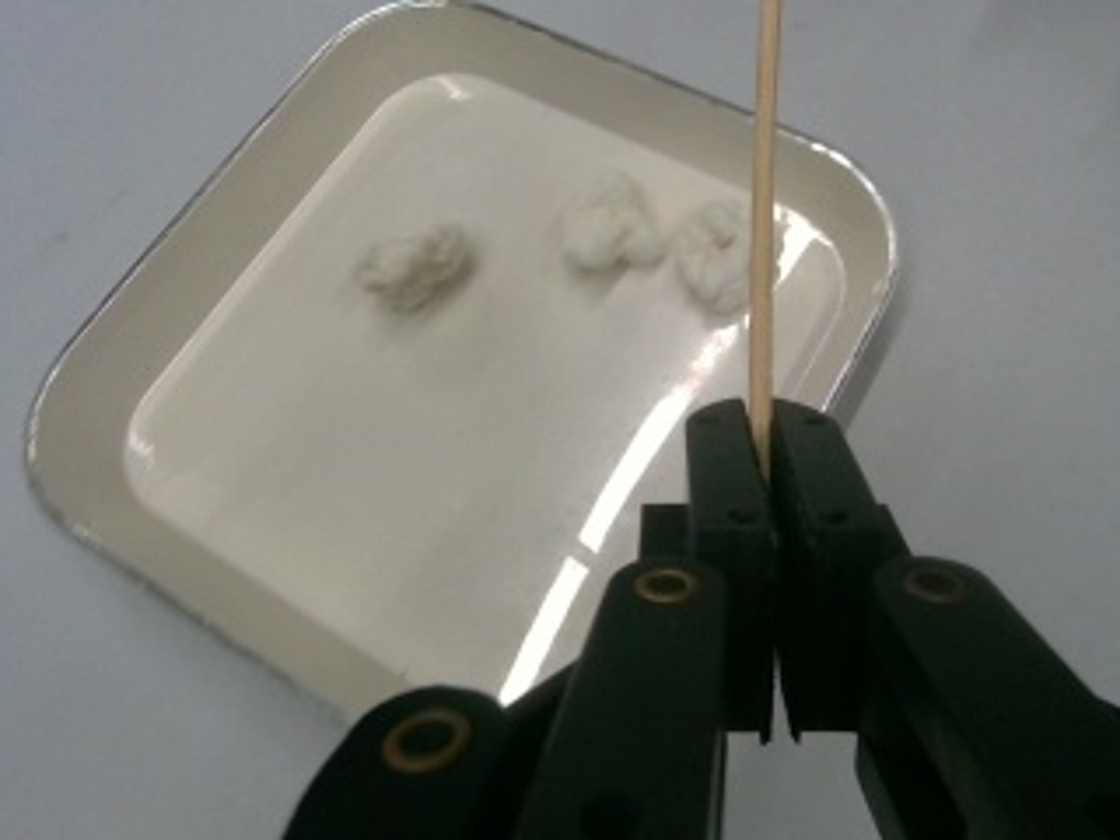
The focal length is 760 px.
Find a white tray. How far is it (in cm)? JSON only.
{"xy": [362, 474], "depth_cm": 16.7}
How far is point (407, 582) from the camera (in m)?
0.158
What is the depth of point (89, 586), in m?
0.164
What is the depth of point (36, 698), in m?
0.157
